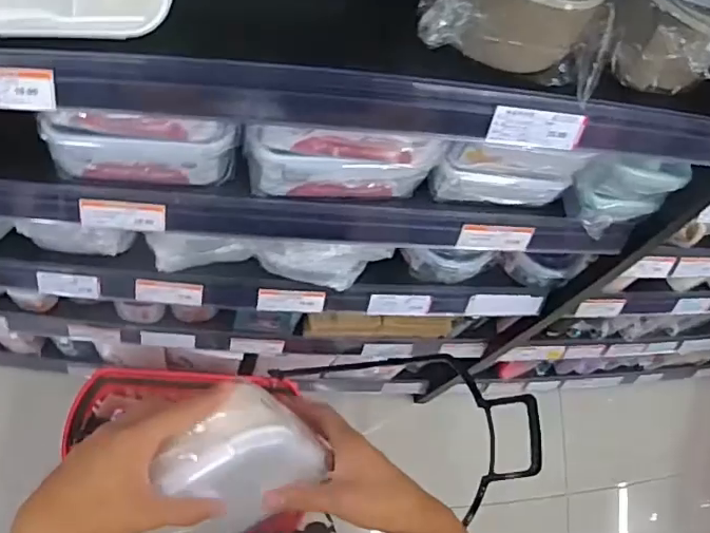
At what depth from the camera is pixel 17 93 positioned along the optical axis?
18.26 inches

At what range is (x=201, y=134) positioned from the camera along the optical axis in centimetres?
59.5

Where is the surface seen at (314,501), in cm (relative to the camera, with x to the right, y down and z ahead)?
(-2.6, 18.2, 47.9)

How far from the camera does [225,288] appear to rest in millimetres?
927

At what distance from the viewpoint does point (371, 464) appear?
1.650 feet

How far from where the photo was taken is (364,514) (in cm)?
47.8

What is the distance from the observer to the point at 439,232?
0.757 metres

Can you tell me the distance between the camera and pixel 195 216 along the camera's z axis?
701mm

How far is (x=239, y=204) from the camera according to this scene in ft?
2.315

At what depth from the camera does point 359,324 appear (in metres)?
1.128
